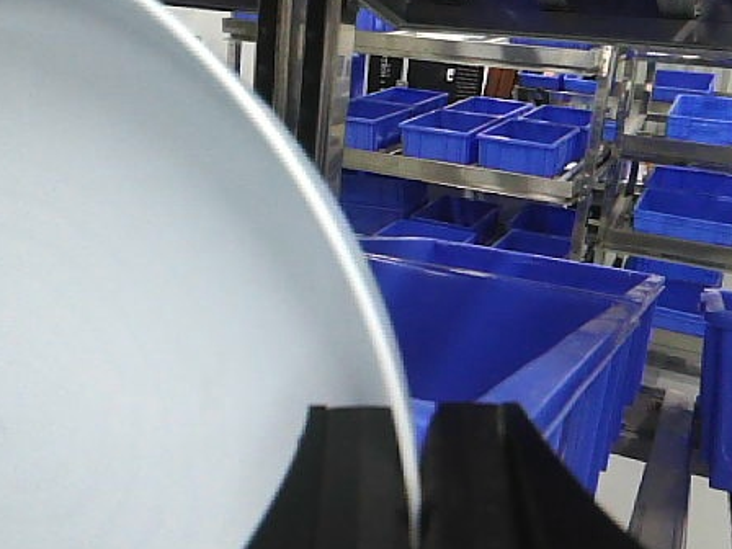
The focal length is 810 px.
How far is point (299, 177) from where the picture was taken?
0.408 feet

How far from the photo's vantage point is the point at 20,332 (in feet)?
0.56

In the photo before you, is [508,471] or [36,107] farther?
[36,107]

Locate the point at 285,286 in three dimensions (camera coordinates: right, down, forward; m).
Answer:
(-0.014, 0.002, 0.147)

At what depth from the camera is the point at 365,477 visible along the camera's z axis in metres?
0.10

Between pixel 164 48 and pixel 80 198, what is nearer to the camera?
pixel 164 48

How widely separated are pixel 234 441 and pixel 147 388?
0.02 metres

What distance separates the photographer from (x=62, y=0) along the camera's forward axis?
14.4 centimetres

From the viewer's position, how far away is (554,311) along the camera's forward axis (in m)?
0.65

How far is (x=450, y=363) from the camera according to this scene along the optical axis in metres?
0.70

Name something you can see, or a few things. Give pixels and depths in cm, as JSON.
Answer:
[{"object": "glossy blue bin", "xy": [523, 340], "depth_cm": 66.5}, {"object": "plate", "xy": [82, 299], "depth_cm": 16.7}]

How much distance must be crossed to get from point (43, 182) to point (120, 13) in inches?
1.71

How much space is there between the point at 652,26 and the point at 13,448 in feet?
3.06

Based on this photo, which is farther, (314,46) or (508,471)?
(314,46)

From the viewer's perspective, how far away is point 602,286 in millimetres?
1048

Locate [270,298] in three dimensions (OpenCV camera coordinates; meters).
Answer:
(-0.017, 0.004, 0.150)

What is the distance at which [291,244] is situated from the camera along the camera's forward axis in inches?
5.55

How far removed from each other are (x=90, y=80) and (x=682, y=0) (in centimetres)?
85.8
